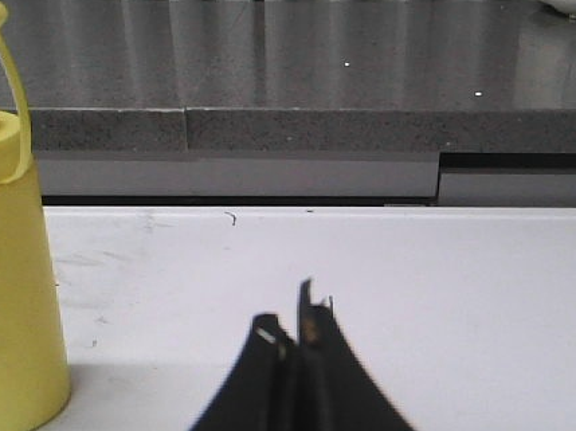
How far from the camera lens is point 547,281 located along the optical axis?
491 millimetres

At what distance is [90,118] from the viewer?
56.3cm

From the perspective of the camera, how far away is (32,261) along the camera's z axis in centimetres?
32.9

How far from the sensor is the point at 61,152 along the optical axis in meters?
0.585

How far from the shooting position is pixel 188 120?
565 millimetres

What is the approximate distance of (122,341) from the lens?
43.2 cm

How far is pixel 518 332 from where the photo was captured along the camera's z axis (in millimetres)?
437

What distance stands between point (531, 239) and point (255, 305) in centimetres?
23.9

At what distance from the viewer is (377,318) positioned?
17.75 inches

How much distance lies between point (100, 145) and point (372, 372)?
12.41 inches

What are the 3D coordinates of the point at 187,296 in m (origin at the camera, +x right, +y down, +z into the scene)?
(-0.072, 0.057, 0.477)

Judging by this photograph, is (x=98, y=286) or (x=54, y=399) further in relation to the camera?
(x=98, y=286)

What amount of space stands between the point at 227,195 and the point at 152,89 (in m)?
0.123

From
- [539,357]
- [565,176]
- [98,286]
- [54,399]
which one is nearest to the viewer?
[54,399]

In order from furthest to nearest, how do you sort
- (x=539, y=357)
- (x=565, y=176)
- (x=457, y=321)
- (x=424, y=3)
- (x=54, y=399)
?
(x=424, y=3), (x=565, y=176), (x=457, y=321), (x=539, y=357), (x=54, y=399)

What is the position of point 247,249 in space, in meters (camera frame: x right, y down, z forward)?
(-0.033, 0.027, 0.536)

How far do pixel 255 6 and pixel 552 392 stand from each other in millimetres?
823

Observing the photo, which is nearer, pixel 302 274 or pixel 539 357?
pixel 539 357

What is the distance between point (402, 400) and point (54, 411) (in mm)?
193

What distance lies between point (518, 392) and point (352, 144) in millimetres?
256

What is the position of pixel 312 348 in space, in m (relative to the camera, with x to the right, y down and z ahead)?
(0.004, 0.019, 0.097)

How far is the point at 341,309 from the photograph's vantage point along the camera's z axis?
0.461 metres

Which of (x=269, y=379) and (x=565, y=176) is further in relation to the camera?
(x=565, y=176)
